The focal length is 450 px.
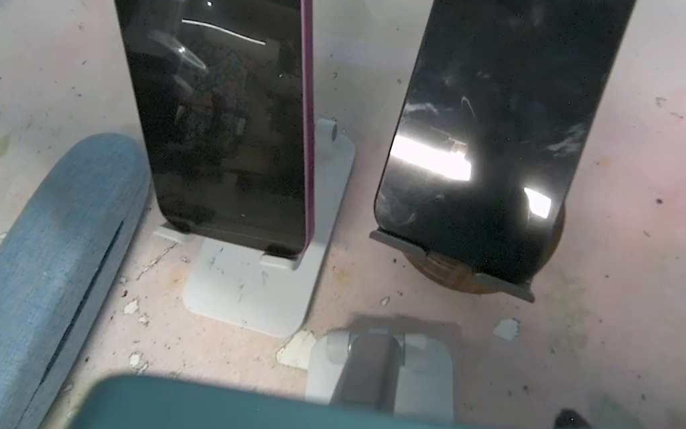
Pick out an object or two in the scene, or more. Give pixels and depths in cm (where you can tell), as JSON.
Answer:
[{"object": "white stand", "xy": [243, 288], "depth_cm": 23.7}, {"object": "purple phone", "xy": [210, 24], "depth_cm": 14.9}, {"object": "dark phone", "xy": [522, 57], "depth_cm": 16.5}, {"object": "round-based stand", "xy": [452, 276]}]

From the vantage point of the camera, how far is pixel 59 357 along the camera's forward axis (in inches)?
8.93

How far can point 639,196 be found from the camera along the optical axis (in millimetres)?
232

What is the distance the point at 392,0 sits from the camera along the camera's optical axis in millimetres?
312

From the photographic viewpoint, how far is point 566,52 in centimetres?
15.9

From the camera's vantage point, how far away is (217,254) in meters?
0.247

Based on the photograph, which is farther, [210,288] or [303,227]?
[210,288]

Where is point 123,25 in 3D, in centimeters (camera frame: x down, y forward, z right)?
(-6.2, 16.0, -7.6)

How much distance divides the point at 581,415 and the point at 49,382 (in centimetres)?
24.2

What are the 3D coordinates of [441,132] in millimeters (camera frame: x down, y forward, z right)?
(-31, 179, 41)

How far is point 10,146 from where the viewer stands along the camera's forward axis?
0.305m

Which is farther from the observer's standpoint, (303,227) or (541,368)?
(541,368)

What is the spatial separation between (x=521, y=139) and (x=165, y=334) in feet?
0.635

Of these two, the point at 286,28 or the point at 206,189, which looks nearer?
the point at 286,28

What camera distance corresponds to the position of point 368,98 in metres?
0.280

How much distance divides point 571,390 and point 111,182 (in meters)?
0.244

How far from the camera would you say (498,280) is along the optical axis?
0.596 feet

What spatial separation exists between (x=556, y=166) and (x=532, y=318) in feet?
0.269
